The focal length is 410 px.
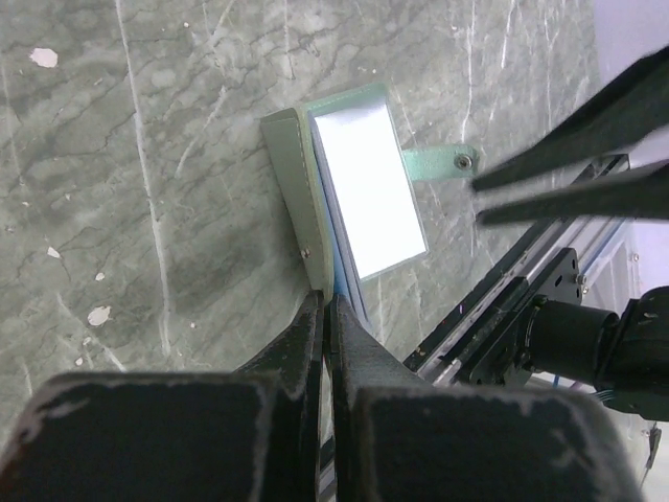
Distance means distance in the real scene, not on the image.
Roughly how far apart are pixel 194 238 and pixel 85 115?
0.203 ft

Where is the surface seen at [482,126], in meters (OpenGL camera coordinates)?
(0.112, 0.096, -0.307)

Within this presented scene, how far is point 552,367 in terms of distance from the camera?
334 mm

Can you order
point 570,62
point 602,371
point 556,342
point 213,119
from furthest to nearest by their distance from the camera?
point 570,62 > point 556,342 > point 602,371 > point 213,119

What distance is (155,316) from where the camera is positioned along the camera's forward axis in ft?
0.56

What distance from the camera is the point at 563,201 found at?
0.398 ft

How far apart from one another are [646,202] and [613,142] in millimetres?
18

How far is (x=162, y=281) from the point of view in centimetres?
17.3

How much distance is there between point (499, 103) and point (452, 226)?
0.11m

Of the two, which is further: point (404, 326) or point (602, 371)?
point (602, 371)

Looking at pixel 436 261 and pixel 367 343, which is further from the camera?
pixel 436 261

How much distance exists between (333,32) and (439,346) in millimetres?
230

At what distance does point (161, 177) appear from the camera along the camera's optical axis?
16.9 centimetres

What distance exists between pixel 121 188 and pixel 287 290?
0.298ft

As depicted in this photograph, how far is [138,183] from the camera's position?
0.16 metres

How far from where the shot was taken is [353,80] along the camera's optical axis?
0.744ft

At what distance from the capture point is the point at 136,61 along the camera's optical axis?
0.522 feet

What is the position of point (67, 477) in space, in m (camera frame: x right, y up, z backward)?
(-0.022, -0.018, -0.033)

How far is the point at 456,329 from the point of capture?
0.33 metres

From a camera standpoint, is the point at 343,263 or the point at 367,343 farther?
the point at 343,263

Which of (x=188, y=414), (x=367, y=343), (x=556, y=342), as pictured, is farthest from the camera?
(x=556, y=342)

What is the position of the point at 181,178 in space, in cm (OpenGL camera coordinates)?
(-6.5, 3.2, -17.4)
